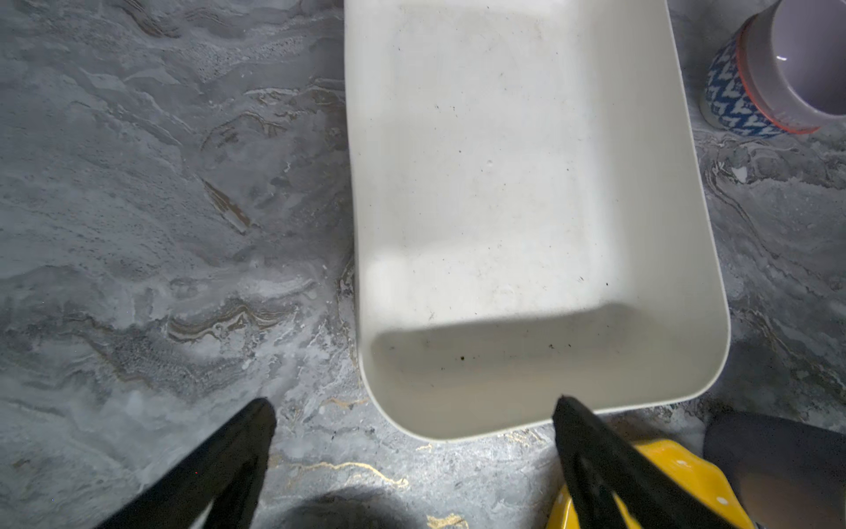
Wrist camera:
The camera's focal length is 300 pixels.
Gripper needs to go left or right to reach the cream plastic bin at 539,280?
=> right
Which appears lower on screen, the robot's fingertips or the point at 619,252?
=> the robot's fingertips
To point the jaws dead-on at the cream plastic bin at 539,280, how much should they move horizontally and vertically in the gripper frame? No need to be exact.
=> right 11 cm, down 5 cm
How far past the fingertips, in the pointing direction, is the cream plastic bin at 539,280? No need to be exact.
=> 16 cm
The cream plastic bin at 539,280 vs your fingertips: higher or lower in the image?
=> higher
